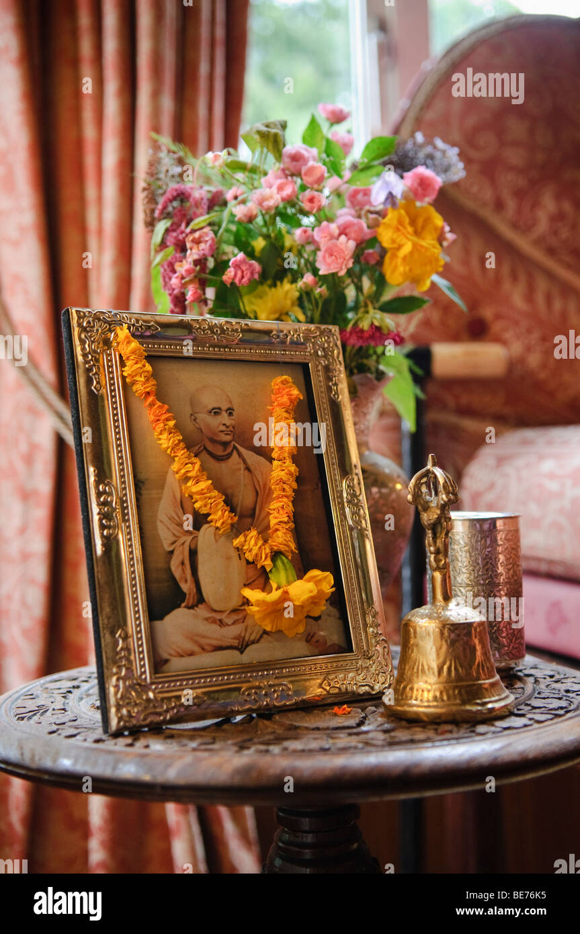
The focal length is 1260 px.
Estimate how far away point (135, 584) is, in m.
0.742
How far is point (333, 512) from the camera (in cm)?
82.0
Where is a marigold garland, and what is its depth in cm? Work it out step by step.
Pixel: (222, 515)
Opposite edges: (124, 325), (312, 613)
Span in the image = √((312 - 124)² + (613 - 325)²) = 344 px
Real span ≈ 21.3 cm
Distance = focal length × real span / span in the image = 1260 × 21.3 / 344 = 78.0 cm
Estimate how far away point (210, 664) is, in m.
0.748
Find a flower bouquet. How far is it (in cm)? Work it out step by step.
Pixel: (306, 235)
Opposite edges: (144, 201), (443, 263)
Span in the image = √((443 - 144)² + (263 - 201)²) = 305 px
Real span ≈ 22.1 cm
Distance = focal length × real span / span in the image = 1260 × 22.1 / 305 = 91.3 cm
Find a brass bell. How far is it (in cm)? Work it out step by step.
Pixel: (443, 629)
Opposite edges: (429, 454), (450, 719)
Span in the image = √((450 - 429)² + (719 - 454)²) = 266 px
Real span ≈ 15.6 cm
Distance = focal length × real span / span in the image = 1260 × 15.6 / 266 = 73.9 cm
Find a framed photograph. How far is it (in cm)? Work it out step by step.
Pixel: (220, 517)
Opposite edges: (171, 316), (264, 708)
Span in the image = √((264 - 171)² + (708 - 316)²) = 403 px
Real span ≈ 24.9 cm
Distance = focal length × real span / span in the image = 1260 × 24.9 / 403 = 77.9 cm
